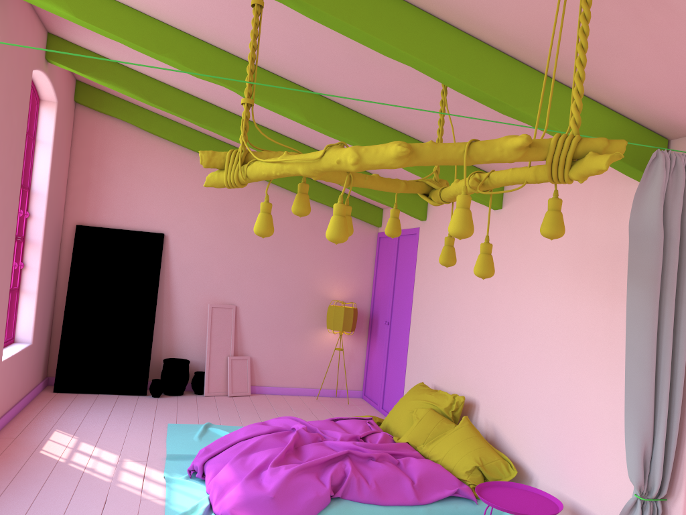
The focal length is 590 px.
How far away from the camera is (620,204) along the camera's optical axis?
4.12 meters

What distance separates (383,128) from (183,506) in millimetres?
3552

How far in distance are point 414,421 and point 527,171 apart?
3.72 meters

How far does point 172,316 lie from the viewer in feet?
27.7

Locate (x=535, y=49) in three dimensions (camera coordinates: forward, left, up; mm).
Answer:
(3288, -1066, 1185)

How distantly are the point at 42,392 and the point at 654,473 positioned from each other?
23.1 ft

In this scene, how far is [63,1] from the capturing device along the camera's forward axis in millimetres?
4652

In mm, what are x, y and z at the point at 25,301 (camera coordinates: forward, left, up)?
(7005, 3748, -437)

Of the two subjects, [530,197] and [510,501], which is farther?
[530,197]

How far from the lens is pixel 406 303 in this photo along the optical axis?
7.85 meters

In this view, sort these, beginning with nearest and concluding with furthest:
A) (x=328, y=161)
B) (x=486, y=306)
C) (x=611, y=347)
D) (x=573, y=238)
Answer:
(x=328, y=161) < (x=611, y=347) < (x=573, y=238) < (x=486, y=306)

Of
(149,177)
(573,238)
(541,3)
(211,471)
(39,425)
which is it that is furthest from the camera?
(149,177)

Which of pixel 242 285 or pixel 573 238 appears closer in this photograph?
pixel 573 238

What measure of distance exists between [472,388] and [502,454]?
95cm

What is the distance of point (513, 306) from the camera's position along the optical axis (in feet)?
17.4

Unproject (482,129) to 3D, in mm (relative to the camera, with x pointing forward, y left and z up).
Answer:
(4664, -1097, 1056)

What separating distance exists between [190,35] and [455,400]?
407 cm

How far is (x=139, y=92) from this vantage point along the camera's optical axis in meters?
6.53

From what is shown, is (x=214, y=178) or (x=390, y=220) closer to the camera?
(x=214, y=178)

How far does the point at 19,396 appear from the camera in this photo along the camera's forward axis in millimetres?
6641

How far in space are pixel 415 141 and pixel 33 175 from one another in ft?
15.1

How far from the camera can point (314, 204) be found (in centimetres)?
897

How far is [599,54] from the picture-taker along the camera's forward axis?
3.12 meters
